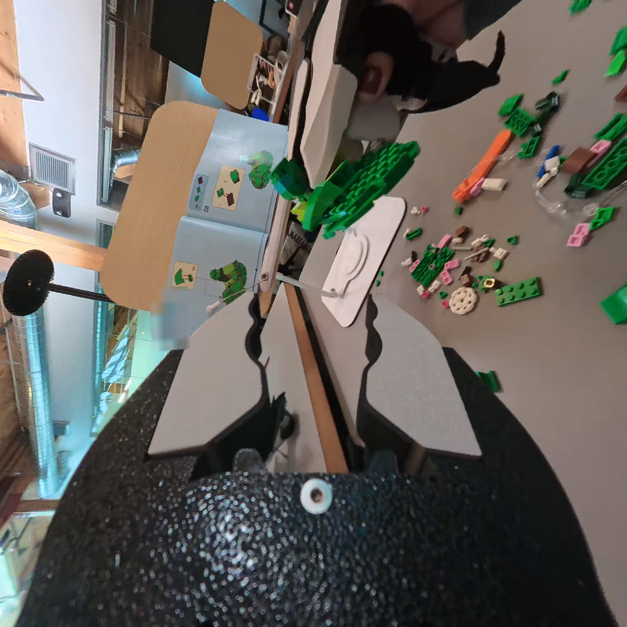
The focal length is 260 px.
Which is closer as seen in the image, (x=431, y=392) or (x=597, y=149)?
(x=431, y=392)

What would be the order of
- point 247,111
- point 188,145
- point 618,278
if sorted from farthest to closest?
point 247,111 → point 188,145 → point 618,278

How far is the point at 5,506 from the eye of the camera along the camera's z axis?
414.7 cm

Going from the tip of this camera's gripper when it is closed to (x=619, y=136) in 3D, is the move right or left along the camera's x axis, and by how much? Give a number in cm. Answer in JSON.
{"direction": "right", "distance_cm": 21.6}

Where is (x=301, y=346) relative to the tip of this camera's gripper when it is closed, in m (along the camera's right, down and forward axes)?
(-0.024, 0.076, 0.376)

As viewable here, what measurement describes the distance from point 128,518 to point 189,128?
51.1cm

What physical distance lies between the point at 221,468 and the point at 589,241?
0.27 m

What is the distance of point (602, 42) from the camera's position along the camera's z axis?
208 mm

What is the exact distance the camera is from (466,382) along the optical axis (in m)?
0.08

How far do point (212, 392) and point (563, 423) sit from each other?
0.23m

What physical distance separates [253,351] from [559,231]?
0.25 m

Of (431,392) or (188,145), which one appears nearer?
(431,392)

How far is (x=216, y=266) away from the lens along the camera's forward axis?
0.38 m

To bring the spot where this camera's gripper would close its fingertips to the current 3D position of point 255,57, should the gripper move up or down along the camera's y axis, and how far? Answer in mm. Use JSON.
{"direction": "up", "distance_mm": 1257}

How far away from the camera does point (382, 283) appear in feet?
1.30

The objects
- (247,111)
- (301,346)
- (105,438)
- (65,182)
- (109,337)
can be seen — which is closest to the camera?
(105,438)

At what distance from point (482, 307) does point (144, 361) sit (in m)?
5.69

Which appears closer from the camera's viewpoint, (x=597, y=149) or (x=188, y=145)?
(x=597, y=149)

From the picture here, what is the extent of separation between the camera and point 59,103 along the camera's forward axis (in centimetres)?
273.5

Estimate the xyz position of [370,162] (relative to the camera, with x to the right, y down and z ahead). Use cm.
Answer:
(2.9, -7.8, 13.5)

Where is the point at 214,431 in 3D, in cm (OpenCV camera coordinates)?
(-2.4, 2.9, 6.4)

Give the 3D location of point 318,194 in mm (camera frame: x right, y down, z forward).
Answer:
(2, -61, 135)

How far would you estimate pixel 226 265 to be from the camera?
37.9 cm

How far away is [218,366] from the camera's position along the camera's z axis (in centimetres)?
8.3

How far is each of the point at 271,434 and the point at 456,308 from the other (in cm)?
34.7

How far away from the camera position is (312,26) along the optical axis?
166mm

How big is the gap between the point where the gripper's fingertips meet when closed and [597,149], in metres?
0.24
